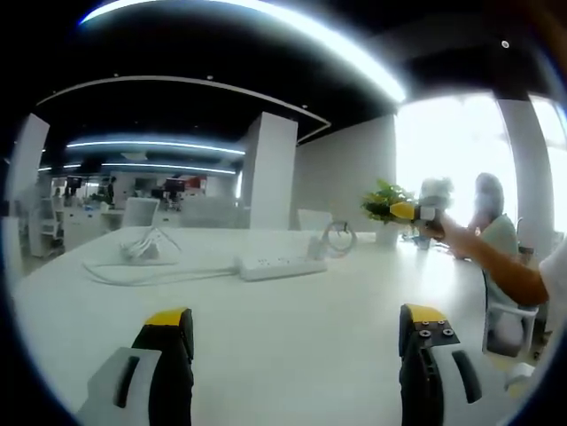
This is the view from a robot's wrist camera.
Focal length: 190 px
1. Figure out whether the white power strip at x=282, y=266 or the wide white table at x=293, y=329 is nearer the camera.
The wide white table
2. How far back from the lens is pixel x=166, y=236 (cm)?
~45.7 cm
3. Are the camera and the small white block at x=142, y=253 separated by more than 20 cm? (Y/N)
Y
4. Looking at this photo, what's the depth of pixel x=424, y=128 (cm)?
~165.7 cm
